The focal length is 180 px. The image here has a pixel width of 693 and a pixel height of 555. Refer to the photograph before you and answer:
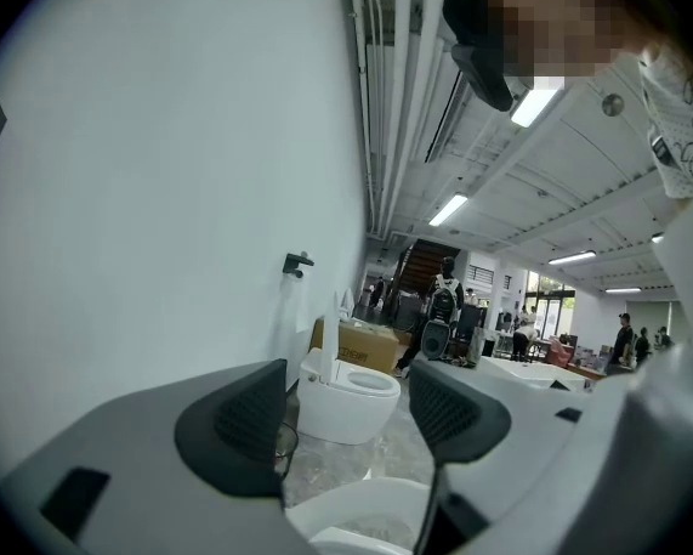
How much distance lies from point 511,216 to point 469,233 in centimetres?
104.1

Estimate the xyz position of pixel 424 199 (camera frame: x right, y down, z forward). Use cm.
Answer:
(131.3, -131.4, 282.5)

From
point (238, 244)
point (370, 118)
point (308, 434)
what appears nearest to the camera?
point (238, 244)

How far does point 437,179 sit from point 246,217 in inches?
103.27

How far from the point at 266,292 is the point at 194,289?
0.364 meters

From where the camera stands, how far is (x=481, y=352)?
121.92 inches

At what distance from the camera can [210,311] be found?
0.466 m

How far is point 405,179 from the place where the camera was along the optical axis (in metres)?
2.455

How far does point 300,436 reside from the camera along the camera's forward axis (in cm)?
93.3

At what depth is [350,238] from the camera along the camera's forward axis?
243.2 centimetres

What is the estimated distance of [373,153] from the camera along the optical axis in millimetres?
1828

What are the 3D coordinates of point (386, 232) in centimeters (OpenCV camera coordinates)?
(90.2, -101.3, 400.9)

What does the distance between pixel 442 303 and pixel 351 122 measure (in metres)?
1.988

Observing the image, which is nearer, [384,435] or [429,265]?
[384,435]

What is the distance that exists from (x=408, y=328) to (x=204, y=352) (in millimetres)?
4132

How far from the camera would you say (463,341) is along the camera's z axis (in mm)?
3607

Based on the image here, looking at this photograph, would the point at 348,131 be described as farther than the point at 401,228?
No

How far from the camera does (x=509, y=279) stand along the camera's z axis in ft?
12.031

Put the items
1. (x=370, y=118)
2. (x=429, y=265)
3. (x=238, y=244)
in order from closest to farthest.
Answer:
1. (x=238, y=244)
2. (x=370, y=118)
3. (x=429, y=265)

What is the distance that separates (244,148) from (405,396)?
7.475ft

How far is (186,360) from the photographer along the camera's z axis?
388mm

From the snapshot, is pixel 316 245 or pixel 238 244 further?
pixel 316 245

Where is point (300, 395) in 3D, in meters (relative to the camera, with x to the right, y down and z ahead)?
(-0.273, 0.700, 0.965)
